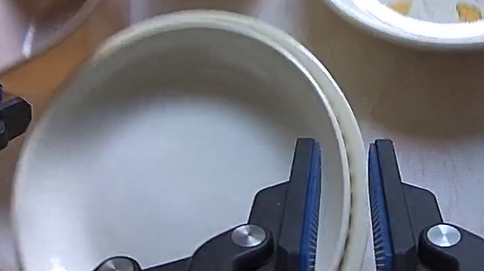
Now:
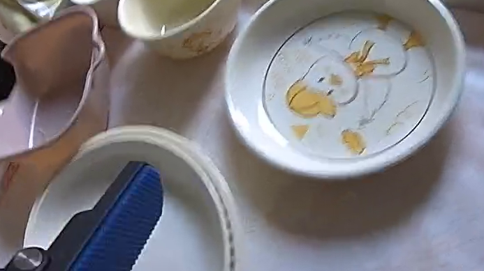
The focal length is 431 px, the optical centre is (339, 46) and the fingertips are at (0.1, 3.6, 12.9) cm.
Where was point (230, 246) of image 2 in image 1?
[346, 152]
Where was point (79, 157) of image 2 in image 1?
[98, 61]
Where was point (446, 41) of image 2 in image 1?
out of view
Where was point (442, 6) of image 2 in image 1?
out of view
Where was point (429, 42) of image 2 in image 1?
out of view
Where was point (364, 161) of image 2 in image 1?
out of view
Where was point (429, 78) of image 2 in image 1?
out of view
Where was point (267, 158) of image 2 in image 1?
[377, 31]
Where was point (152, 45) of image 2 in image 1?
out of view
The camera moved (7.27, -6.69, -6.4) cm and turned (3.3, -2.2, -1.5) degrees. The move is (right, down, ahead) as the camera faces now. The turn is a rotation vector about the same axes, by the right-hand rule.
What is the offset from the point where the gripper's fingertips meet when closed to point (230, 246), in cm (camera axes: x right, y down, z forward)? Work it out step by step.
In image 1: (346, 152)
Lens distortion: too large to triangulate
Depth by eye ≈ 22.7 cm
Right of the camera ≈ -6.4 cm
Down from the camera ≈ 11.8 cm
Offset = (right, down, depth) − fingertips = (-6.4, 11.8, 22.7) − (0.1, 3.6, 12.9) = (-6.5, 8.2, 9.8) cm
Would the fingertips close on that exact spot? no
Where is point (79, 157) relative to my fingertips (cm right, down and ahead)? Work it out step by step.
In image 1: (98, 61)
Lens distortion: too large to triangulate
Depth by eye ≈ 27.4 cm
Right of the camera ≈ -19.7 cm
Down from the camera ≈ 8.5 cm
Offset = (right, down, depth) − fingertips = (-19.7, 8.5, 27.4) − (0.1, 3.6, 12.9) = (-19.8, 4.9, 14.5) cm
Would the fingertips close on that exact spot? no
